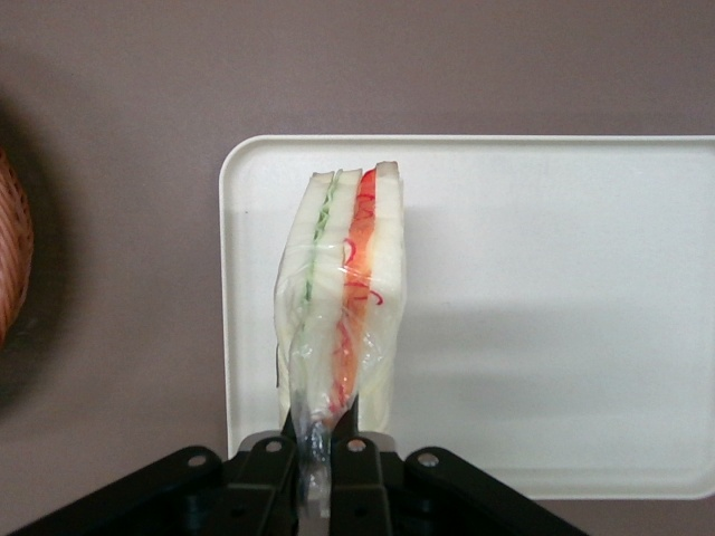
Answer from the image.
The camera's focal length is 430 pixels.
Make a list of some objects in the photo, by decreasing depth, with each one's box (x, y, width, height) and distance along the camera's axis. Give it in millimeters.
1. white tray: [220, 136, 495, 362]; 319 mm
2. brown woven basket: [0, 147, 34, 199]; 263 mm

